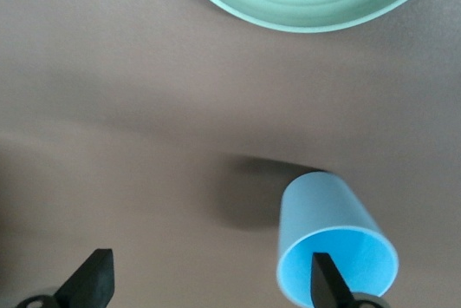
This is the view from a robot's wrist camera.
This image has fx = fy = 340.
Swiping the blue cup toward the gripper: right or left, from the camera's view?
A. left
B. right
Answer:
A. left
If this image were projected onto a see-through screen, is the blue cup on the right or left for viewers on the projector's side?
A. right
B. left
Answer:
A. right
